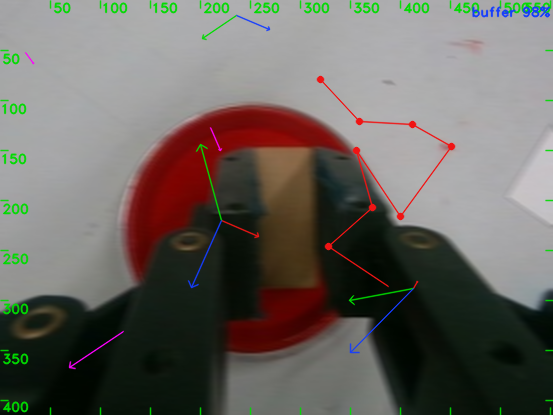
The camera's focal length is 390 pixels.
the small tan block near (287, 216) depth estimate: 10 cm
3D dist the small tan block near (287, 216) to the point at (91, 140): 8 cm
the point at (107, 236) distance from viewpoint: 13 cm
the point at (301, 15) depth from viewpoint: 15 cm
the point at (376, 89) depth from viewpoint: 15 cm
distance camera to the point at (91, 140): 14 cm
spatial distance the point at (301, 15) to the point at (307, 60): 2 cm
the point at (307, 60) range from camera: 15 cm
